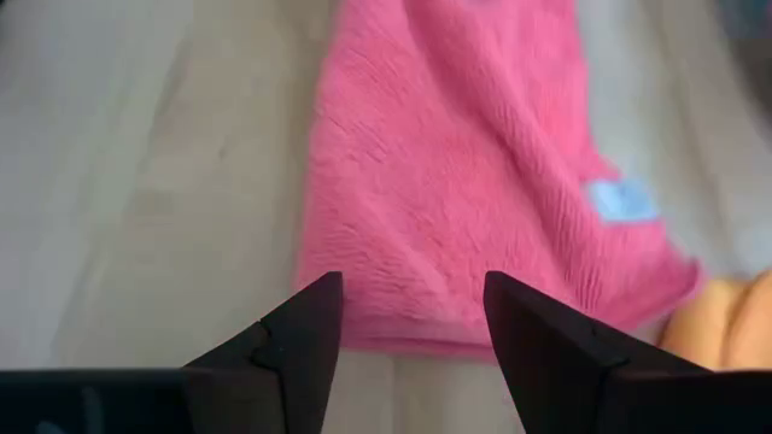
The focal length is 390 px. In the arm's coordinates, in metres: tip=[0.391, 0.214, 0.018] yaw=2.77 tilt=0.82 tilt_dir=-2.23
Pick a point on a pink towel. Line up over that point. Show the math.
Pink towel: pixel (456, 162)
Spot straight below the gripper: (397, 301)
Error right in the picture ≈ 0.027 m
Error up in the picture ≈ 0.060 m
Picture right, in the arm's axes = (cos(yaw), sin(yaw)) = (cos(2.77), sin(2.77)) = (-0.932, 0.363)
Picture up, in the arm's axes = (-sin(yaw), cos(yaw)) = (-0.363, -0.932)
Move = error right × picture right + error up × picture up = 0.027 × (-0.932, 0.363) + 0.060 × (-0.363, -0.932) = (-0.047, -0.046) m
Target = tip + move = (0.391, 0.214) + (-0.047, -0.046) = (0.344, 0.168) m
Length of the move = √((-0.047)² + (-0.046)²) = 0.066 m
Lined up already (within 0.02 m)? 0.066 ≥ 0.02, so no
